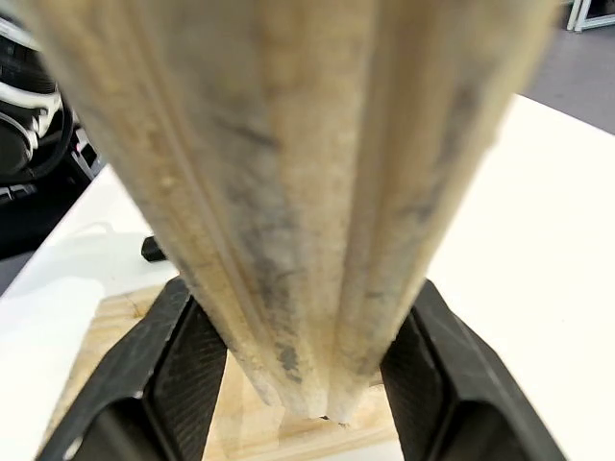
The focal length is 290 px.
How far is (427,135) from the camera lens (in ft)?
0.407

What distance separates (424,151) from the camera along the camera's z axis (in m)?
0.126

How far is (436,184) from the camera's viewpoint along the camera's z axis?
133 millimetres
